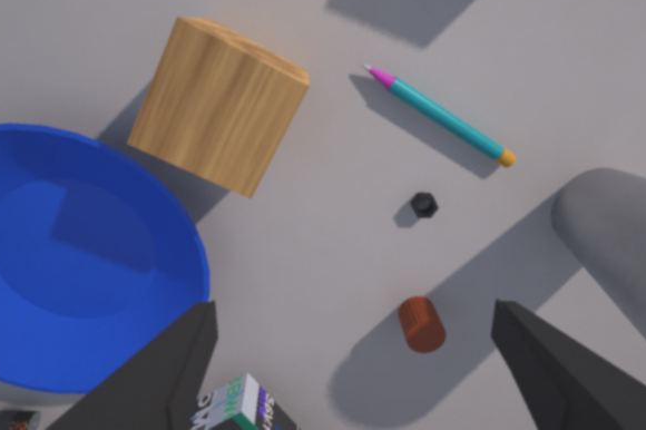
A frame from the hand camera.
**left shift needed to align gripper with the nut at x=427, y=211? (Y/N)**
N.

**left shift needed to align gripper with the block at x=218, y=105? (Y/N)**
Y.

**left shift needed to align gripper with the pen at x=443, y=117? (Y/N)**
N.

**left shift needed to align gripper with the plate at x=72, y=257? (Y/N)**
Y.

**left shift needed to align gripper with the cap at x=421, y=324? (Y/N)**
N.

